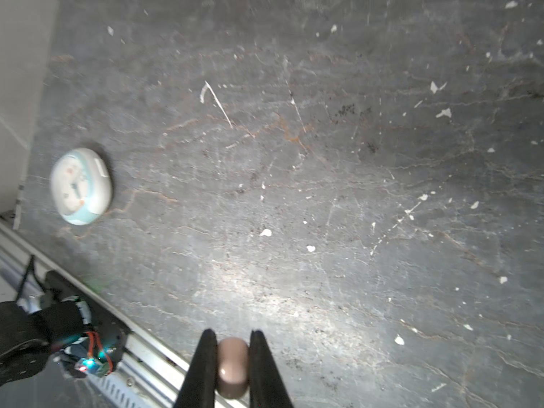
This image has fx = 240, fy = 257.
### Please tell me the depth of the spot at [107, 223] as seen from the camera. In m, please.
0.346

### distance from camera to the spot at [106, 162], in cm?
34.7

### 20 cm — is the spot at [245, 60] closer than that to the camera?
No

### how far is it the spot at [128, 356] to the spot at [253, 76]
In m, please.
0.410

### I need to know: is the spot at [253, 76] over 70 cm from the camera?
No

